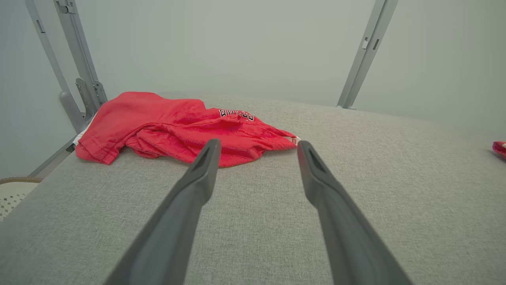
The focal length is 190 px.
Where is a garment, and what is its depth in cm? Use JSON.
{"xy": [164, 127], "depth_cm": 25.0}
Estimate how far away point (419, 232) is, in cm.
20.6
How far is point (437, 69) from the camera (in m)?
0.672
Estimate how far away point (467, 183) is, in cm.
27.2
